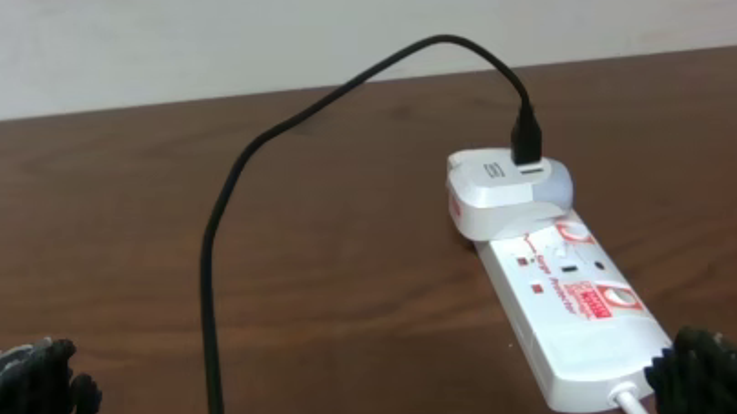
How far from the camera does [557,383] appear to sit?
0.274 m

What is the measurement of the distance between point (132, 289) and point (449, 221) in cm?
21.2

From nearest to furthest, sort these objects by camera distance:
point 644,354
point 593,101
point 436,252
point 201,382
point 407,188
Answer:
point 644,354 < point 201,382 < point 436,252 < point 407,188 < point 593,101

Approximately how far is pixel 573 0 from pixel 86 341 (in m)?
0.546

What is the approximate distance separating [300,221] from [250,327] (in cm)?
10.2

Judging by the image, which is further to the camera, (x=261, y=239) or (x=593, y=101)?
(x=593, y=101)

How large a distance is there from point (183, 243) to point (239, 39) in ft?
0.862

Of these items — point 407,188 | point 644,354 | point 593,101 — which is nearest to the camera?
point 644,354

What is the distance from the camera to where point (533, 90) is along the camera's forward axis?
0.577 meters

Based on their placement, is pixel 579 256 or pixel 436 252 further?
pixel 436 252

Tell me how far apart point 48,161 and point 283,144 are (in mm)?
212

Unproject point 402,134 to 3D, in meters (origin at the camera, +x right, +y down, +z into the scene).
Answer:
(0.029, -0.064, 0.517)

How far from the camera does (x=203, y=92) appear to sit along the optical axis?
2.003 ft

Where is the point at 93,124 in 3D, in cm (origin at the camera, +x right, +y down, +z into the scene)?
(-27.4, -8.2, 57.8)

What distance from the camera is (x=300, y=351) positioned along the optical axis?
12.68 inches

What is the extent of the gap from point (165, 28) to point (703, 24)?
56.8cm

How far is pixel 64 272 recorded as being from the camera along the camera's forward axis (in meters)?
0.389

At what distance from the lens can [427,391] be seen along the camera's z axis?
0.973ft

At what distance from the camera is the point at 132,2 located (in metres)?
0.549

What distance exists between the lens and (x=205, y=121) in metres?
0.566

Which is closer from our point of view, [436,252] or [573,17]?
[436,252]

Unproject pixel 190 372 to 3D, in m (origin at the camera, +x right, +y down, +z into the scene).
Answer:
(-0.094, 0.087, 0.313)

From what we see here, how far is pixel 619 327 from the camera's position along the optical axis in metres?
0.292
